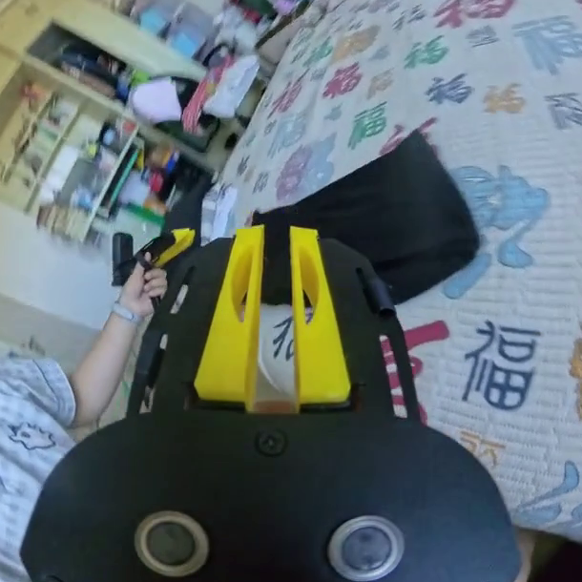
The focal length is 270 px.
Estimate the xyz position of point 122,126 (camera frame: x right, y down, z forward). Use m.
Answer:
(-1.516, -1.400, 1.799)

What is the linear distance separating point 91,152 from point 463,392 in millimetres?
2962

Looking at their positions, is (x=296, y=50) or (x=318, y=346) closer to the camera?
(x=318, y=346)

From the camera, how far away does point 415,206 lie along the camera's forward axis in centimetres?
32.4

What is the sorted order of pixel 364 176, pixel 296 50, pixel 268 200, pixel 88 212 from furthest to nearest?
pixel 88 212, pixel 296 50, pixel 268 200, pixel 364 176

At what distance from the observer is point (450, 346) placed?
27.4cm

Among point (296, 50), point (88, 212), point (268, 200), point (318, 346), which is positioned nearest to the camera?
point (318, 346)

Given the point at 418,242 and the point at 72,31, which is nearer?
the point at 418,242

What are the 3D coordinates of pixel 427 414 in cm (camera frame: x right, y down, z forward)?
(15.1, 14.3, 27.0)

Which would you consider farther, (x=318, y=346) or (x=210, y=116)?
(x=210, y=116)

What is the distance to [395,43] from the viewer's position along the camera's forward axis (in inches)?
17.35

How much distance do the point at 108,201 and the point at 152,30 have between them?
1852 millimetres

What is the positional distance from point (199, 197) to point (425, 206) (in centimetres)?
66.4

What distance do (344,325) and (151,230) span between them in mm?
2554

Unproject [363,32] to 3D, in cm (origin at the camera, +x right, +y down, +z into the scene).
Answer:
(24.2, -76.4, 55.3)

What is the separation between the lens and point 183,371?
0.220ft

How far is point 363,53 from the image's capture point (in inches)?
20.75

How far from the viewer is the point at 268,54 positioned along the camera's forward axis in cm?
146.3

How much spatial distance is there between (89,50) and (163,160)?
1.433 meters

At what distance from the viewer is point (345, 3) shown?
739mm

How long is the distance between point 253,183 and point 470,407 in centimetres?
71.7

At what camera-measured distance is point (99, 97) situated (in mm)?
1542

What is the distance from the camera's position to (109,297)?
2495mm
